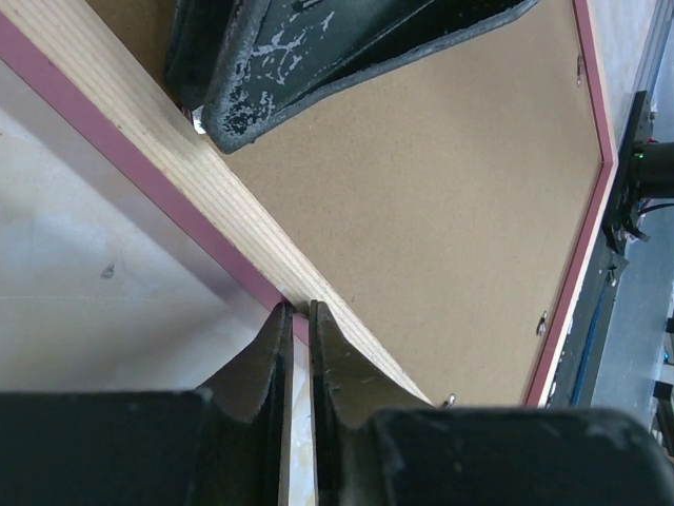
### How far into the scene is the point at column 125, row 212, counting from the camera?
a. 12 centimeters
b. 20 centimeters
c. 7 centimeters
a.

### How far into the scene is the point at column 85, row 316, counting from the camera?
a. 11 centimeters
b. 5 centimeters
a.

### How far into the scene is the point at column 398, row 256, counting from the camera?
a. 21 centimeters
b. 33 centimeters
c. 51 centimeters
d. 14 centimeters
a.

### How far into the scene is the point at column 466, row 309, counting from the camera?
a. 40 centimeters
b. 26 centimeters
b.

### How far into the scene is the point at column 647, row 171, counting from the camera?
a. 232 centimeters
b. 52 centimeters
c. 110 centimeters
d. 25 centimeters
b.

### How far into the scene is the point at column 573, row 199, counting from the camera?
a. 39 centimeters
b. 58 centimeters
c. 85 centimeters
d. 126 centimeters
a.

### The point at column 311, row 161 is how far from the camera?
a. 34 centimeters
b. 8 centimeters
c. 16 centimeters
c.

